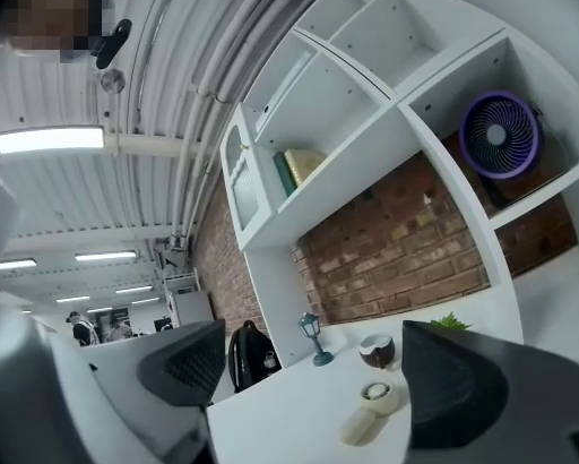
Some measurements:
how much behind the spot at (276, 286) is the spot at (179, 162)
roughly 90.9 centimetres
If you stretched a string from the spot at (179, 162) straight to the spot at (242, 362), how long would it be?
roughly 193.5 centimetres
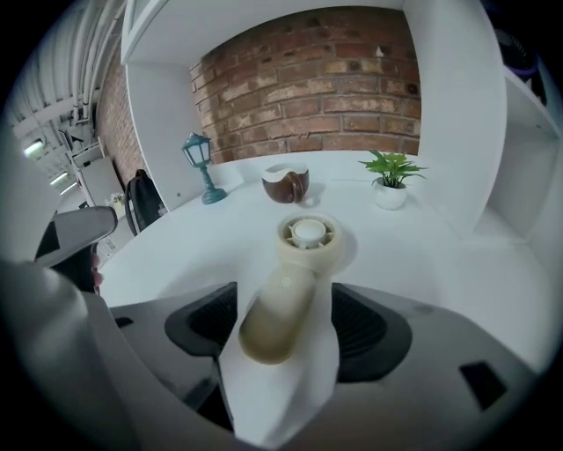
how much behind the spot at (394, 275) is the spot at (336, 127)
roughly 23.6 centimetres
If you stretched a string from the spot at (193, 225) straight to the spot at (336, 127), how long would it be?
roughly 48.7 centimetres
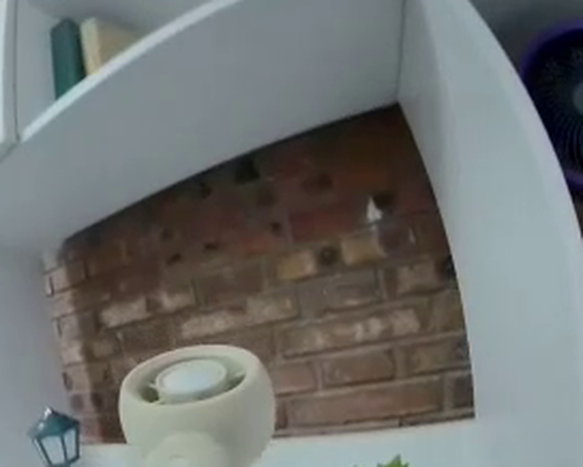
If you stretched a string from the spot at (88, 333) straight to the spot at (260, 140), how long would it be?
roughly 52.1 centimetres
